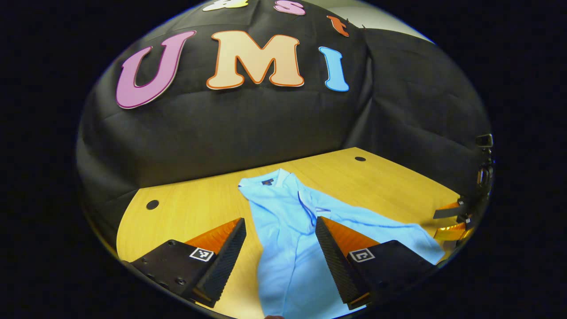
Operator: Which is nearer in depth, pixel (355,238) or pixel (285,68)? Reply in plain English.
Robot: It's pixel (355,238).
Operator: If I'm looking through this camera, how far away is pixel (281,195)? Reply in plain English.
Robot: Its depth is about 36.0 cm.
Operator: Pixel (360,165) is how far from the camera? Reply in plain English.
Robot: That's 52.3 cm.
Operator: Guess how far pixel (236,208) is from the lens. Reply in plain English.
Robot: The depth is 31.2 cm.
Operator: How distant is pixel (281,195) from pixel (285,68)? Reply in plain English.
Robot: I'd say 47.6 cm.
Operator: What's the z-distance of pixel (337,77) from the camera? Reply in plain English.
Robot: Estimated at 49.2 cm.
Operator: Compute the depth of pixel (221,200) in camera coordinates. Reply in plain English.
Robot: The depth is 33.9 cm.
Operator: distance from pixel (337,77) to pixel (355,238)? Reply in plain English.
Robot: Roughly 67.1 cm in a straight line.
